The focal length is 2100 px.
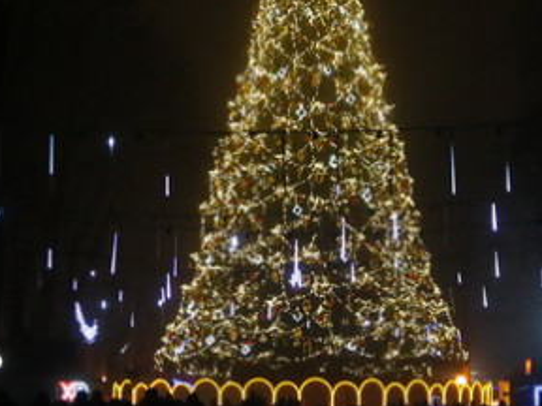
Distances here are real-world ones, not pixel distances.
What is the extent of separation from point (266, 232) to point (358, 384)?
4905mm

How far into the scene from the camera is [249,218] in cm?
5546

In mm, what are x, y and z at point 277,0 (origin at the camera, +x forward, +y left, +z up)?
(54702, -172, 5254)

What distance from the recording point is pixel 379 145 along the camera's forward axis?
180 ft

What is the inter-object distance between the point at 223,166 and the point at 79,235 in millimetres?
7290

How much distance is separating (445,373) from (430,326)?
260cm

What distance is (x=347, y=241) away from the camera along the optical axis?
5524 centimetres

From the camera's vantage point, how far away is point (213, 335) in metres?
56.3

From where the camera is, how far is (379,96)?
54432 millimetres

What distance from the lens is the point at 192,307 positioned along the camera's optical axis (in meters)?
56.7

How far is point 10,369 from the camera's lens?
48.9 meters

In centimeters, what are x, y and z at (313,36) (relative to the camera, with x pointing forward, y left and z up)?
(5433, -109, 430)

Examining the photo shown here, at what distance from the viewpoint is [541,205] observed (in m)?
66.0

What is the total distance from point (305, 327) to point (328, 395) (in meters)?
2.04

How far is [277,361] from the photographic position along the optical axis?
56.3 m

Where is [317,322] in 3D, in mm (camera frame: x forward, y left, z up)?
(56014, -1229, -3185)

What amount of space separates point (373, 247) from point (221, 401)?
5.92 m
